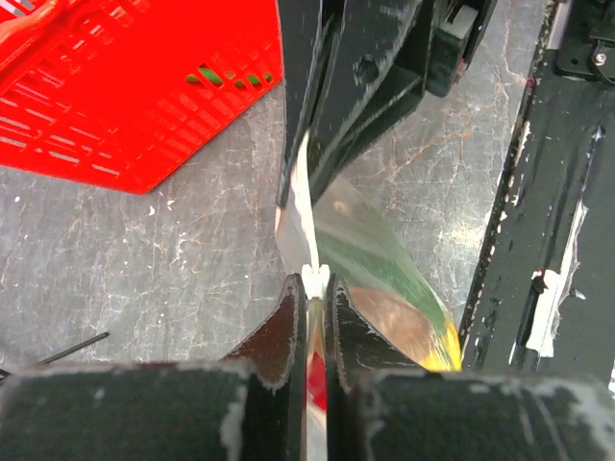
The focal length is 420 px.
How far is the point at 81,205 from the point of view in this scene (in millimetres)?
507

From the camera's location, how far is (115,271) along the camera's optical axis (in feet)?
1.552

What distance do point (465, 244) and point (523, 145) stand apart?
4.25 inches

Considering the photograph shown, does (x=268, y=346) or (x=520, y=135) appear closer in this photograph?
(x=268, y=346)

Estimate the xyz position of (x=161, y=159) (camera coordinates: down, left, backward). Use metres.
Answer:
(-0.073, 0.151, -0.437)

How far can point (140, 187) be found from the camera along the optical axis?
0.455 meters

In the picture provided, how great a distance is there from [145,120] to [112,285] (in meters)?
0.200

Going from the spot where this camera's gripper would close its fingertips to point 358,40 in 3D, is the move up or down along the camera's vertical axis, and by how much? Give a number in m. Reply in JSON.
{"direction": "up", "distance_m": 0.076}

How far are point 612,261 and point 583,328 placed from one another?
0.062 metres

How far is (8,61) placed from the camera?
0.248 m

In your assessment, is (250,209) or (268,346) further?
(250,209)

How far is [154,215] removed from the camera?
1.554 feet

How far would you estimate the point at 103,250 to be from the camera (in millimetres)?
483

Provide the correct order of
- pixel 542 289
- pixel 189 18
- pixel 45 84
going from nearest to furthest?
pixel 45 84 → pixel 189 18 → pixel 542 289

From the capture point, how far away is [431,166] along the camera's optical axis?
1.304 ft

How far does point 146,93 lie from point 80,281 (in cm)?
25.3

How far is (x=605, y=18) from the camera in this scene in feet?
1.211

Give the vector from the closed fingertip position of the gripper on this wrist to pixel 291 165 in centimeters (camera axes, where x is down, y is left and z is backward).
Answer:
(-4.5, 1.0, -1.6)

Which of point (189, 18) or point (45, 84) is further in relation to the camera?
point (189, 18)

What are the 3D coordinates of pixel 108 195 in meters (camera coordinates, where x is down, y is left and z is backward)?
(-0.041, 0.235, -0.498)

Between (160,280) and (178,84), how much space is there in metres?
0.207

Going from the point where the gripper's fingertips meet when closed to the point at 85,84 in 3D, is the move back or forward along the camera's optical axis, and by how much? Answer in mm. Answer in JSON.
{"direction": "forward", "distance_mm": 156}

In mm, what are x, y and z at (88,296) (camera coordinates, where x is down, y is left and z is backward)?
(74, 246, -476)

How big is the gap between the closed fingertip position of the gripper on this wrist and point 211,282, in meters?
0.308

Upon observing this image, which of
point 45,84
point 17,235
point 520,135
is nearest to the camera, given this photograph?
point 45,84

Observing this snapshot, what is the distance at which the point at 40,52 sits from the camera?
0.844 ft

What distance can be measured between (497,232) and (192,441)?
384 millimetres
